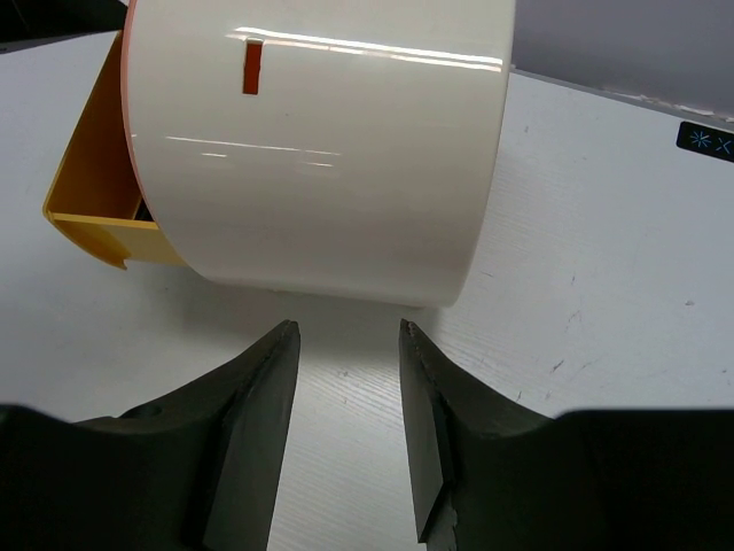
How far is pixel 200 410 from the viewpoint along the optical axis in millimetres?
76

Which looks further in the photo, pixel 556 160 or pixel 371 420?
pixel 556 160

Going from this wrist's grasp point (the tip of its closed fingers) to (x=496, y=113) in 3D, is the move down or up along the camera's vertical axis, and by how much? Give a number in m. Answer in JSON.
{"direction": "up", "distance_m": 0.087}

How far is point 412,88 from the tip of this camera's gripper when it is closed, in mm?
107

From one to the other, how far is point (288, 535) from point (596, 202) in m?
0.394

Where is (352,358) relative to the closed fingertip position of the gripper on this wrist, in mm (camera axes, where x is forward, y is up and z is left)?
(236, -49, 6)

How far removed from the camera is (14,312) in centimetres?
42.3

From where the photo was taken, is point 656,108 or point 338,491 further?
point 656,108

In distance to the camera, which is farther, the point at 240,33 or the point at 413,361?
the point at 240,33

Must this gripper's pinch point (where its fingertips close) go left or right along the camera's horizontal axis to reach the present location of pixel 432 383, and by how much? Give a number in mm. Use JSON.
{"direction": "right", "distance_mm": 20}

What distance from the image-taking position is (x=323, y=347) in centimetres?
39.0

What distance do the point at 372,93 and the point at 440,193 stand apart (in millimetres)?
52

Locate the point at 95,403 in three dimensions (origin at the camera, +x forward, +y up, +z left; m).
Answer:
(0.387, -0.105, 0.236)

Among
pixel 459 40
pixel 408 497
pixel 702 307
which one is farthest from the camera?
pixel 702 307

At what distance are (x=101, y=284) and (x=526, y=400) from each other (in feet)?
1.315

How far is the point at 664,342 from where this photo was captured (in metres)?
0.372

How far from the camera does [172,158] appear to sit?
0.679ft

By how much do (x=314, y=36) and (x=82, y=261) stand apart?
1.209 feet

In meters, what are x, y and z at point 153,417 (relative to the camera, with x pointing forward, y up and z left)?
(0.071, -0.021, 0.034)

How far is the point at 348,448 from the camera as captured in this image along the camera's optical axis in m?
0.360

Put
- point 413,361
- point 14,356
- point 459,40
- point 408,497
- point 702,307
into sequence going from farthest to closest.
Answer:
point 14,356
point 702,307
point 408,497
point 459,40
point 413,361

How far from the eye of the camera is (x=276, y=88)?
19.2cm

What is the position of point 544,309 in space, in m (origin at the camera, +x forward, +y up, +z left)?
(0.388, -0.023, -0.153)

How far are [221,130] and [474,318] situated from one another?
0.267 meters

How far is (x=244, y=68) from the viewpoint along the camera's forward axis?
192mm

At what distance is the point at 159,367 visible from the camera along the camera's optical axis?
0.394 meters

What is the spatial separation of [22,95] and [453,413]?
25.91 inches
